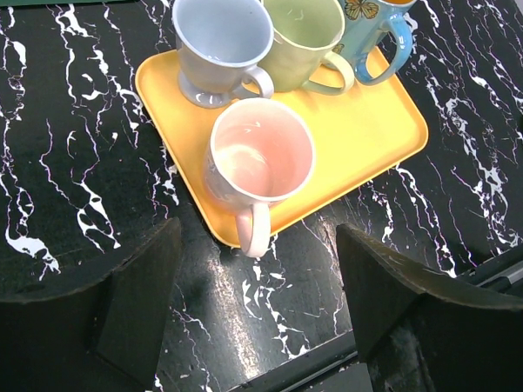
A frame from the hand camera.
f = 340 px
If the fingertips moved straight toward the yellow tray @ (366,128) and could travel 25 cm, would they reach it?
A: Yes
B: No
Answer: B
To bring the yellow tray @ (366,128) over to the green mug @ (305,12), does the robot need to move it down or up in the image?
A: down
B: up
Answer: B
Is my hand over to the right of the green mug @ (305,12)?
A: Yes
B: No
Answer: B
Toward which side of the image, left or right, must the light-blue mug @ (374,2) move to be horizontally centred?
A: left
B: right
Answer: A
